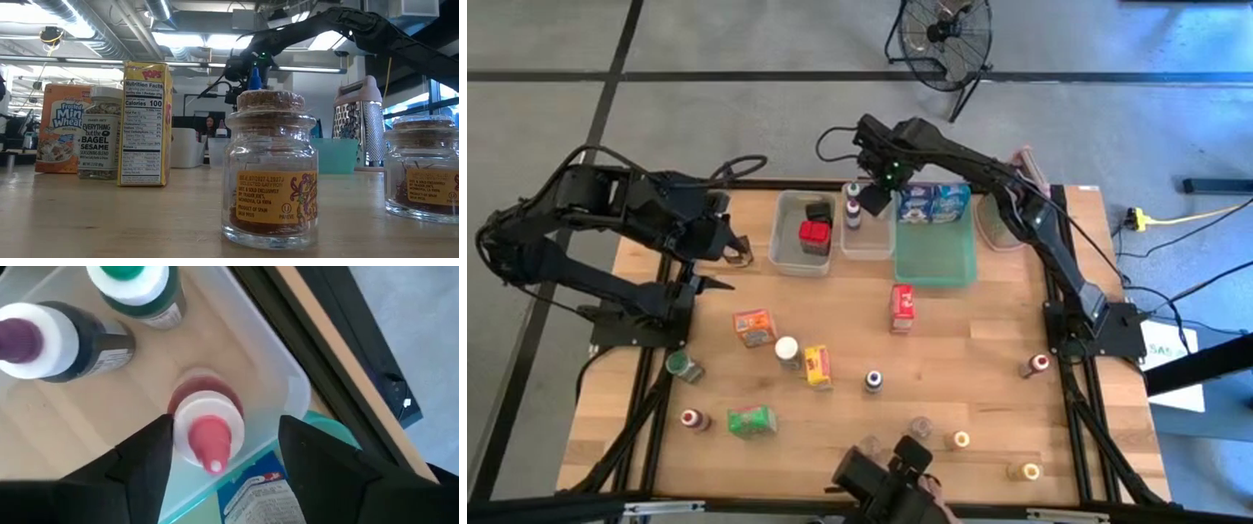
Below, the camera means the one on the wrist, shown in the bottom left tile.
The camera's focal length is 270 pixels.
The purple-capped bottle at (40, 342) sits 92 millimetres from the camera.
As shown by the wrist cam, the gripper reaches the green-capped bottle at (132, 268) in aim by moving up.
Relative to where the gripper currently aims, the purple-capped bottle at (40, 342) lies 67 millimetres left and 36 millimetres up.
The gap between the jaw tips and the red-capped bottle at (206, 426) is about 18 millimetres.
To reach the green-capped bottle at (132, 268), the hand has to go left.
